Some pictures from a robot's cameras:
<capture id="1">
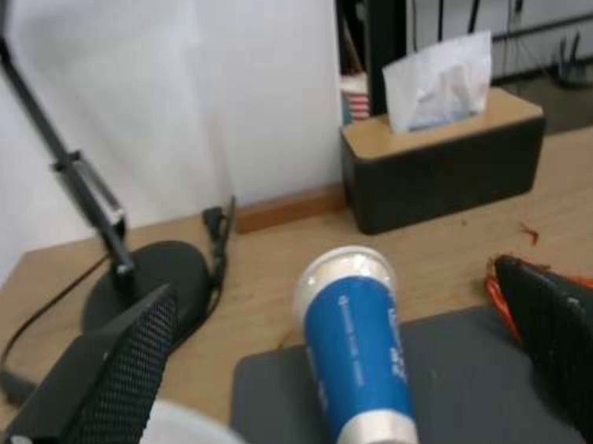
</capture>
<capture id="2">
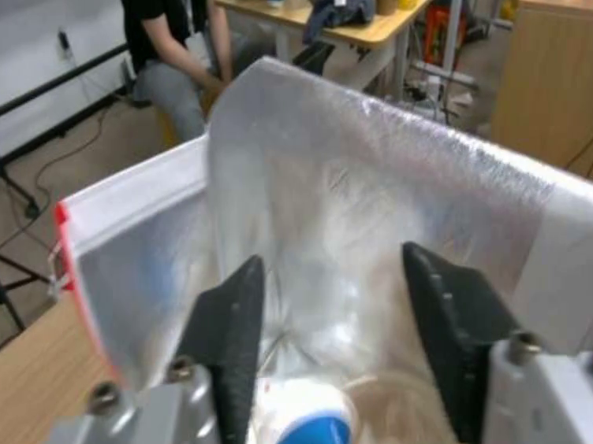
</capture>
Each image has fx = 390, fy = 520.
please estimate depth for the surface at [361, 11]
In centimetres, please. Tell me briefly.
Maybe 119.1 cm.

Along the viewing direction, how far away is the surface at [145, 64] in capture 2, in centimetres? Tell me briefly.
Estimated at 166.5 cm.

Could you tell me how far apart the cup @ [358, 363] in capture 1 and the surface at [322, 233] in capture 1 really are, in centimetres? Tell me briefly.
Around 24.4 cm, point to point.

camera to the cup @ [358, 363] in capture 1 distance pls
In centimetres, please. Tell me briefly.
Roughly 26.0 cm.

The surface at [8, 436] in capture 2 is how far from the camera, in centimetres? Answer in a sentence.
It's about 47.0 cm away.

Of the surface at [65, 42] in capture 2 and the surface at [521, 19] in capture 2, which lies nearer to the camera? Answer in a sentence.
The surface at [521, 19] in capture 2 is nearer the lens.

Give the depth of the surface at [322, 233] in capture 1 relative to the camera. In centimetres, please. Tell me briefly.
Approximately 49.6 cm.

